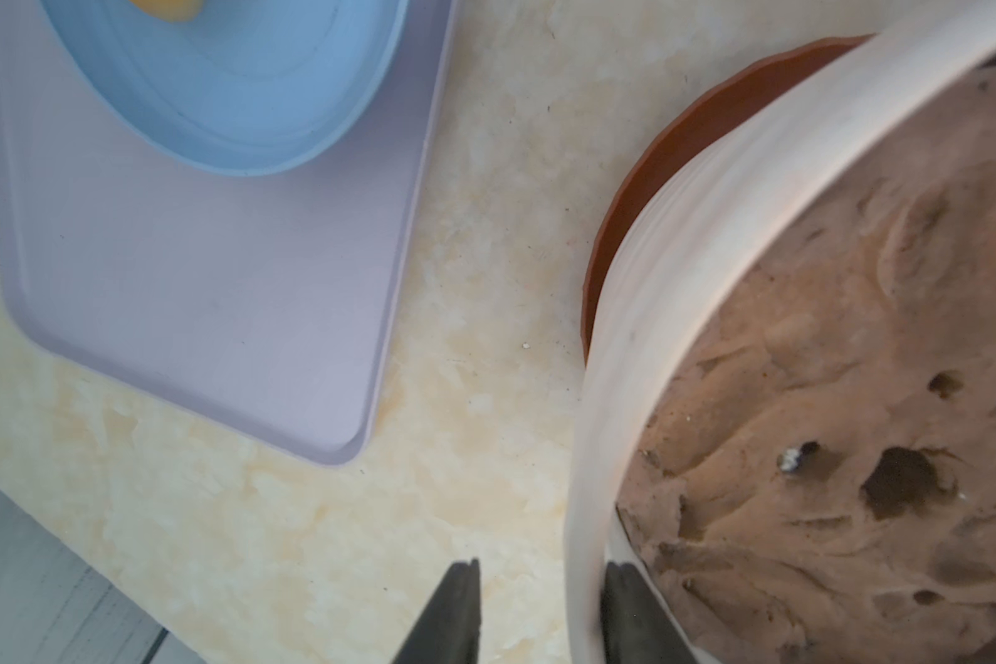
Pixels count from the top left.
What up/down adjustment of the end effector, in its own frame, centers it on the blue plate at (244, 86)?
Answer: Move 9.4 centimetres up.
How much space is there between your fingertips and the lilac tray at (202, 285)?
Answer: The lilac tray at (202, 285) is 26.4 centimetres away.
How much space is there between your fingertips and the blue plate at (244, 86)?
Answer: The blue plate at (244, 86) is 24.4 centimetres away.
